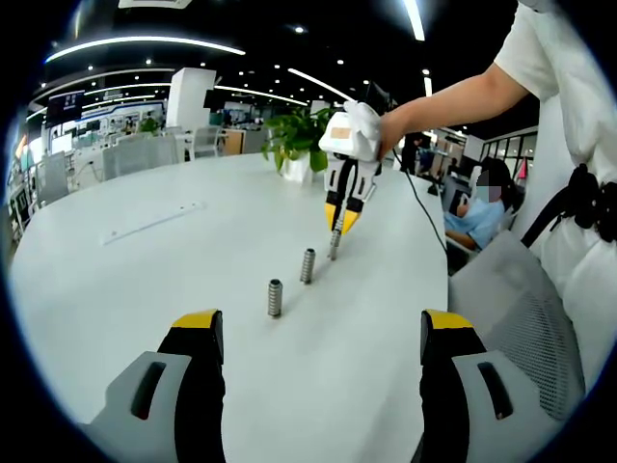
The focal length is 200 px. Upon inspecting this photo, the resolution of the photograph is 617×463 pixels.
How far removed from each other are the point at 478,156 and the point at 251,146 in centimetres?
626.1

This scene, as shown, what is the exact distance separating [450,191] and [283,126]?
243.1 cm

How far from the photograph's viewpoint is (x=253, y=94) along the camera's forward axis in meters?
5.301

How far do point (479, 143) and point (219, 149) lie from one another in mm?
6731

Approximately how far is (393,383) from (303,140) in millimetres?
697

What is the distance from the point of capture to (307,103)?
5.666 metres

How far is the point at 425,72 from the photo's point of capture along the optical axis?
2963 millimetres

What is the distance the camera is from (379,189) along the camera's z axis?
913mm

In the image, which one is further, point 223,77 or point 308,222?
point 223,77

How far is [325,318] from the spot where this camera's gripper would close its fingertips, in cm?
14.1

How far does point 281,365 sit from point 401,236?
42.8cm

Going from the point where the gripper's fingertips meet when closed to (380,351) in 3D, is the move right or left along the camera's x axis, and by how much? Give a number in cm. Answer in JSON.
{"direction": "right", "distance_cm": 7.1}

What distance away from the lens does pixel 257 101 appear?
5.475 metres

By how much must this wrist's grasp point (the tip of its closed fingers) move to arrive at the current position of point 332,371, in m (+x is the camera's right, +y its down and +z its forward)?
(0.011, 0.096, 0.060)

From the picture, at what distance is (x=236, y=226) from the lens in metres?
0.408

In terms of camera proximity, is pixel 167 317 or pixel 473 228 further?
pixel 473 228

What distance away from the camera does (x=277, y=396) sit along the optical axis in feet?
0.460

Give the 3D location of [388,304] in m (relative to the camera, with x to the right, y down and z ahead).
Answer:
(0.105, 0.119, 0.280)

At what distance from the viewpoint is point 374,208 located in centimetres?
64.9

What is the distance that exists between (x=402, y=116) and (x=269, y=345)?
14.45 inches

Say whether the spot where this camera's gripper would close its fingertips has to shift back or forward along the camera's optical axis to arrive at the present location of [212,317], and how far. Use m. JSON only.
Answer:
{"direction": "back", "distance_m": 0.030}

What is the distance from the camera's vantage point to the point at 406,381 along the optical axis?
6.48 inches

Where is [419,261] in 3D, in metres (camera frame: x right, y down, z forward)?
(0.220, 0.078, 0.401)

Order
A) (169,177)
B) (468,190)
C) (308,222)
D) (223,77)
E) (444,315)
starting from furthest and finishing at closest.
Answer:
(223,77) > (468,190) > (169,177) > (308,222) > (444,315)

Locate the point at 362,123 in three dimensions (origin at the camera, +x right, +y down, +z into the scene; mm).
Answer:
(52, -121, 219)

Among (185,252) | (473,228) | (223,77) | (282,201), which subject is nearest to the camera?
(185,252)

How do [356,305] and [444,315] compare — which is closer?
[444,315]
